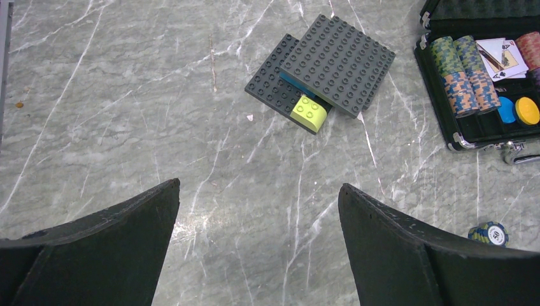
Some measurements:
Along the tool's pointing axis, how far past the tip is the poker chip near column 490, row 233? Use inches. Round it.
3 in
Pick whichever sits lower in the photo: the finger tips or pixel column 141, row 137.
the finger tips
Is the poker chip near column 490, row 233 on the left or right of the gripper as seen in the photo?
right
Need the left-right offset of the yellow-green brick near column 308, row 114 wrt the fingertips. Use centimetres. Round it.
right by 6 cm
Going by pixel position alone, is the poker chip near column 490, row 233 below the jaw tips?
yes
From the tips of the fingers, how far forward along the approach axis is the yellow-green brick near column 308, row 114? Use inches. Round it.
8 in
